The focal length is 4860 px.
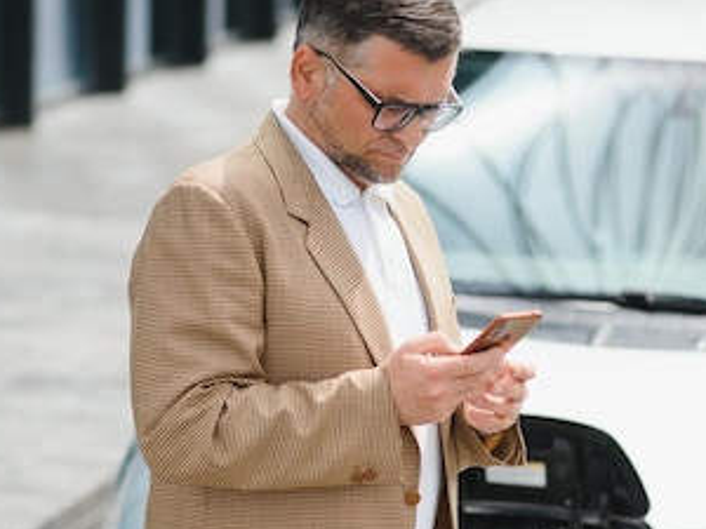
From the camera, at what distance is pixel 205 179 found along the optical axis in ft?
20.0

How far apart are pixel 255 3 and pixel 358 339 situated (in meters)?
27.8

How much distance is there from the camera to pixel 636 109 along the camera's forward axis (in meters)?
11.1

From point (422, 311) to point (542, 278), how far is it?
3.94 metres

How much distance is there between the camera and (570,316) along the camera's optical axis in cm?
1005

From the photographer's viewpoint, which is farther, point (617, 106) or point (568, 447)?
point (617, 106)

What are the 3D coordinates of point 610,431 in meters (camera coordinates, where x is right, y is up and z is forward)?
(0.48, -0.31, 9.08)

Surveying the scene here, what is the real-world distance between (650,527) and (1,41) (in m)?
17.5

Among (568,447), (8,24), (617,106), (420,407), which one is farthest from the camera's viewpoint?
(8,24)

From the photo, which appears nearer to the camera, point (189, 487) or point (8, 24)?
point (189, 487)

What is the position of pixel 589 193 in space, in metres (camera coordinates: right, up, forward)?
(0.52, 0.16, 10.79)

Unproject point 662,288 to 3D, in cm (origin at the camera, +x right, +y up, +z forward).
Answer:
(66, -5, 1030)

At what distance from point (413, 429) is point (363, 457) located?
0.21 meters

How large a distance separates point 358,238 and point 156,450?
0.48 m

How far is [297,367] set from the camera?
6.11m

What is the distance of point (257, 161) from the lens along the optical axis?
6.20 m

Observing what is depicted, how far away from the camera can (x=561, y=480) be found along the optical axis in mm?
9132

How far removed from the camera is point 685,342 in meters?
9.83

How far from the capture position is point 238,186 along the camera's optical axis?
6.12 meters

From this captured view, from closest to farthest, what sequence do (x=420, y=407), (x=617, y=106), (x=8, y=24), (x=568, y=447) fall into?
(x=420, y=407) < (x=568, y=447) < (x=617, y=106) < (x=8, y=24)

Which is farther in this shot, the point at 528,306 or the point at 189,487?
the point at 528,306

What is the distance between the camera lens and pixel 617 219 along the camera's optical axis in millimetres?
10673

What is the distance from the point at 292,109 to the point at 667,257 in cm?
428
